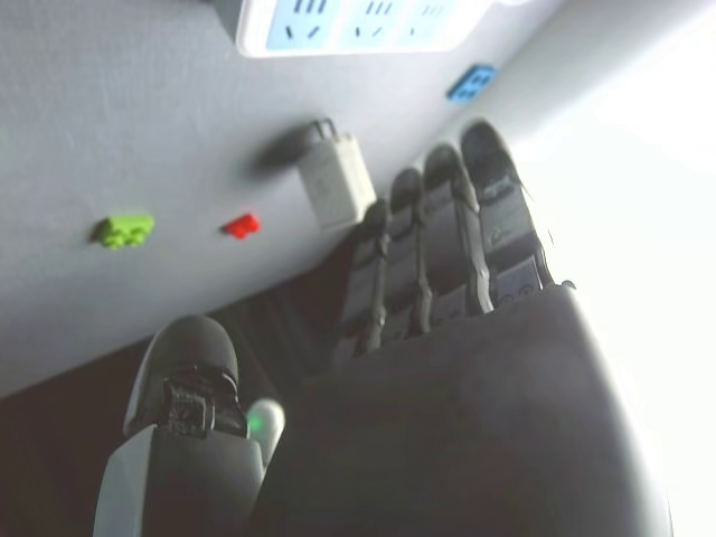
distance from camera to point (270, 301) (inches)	34
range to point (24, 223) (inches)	8
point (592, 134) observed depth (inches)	19
